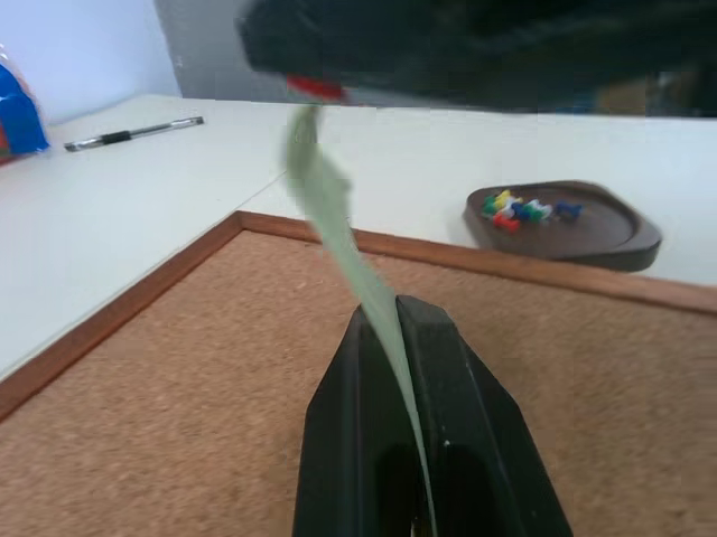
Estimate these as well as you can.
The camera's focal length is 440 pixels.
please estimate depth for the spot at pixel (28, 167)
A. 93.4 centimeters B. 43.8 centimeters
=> B.
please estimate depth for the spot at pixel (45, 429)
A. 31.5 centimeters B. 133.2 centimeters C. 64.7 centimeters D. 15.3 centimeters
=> D.
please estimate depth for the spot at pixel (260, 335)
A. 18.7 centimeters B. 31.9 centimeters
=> A.
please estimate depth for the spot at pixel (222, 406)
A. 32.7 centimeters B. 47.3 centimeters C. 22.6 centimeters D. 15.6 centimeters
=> D.
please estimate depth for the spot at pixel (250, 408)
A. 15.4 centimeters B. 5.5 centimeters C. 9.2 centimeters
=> A.
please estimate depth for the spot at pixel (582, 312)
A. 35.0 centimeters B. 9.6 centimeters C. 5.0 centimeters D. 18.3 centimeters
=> D.
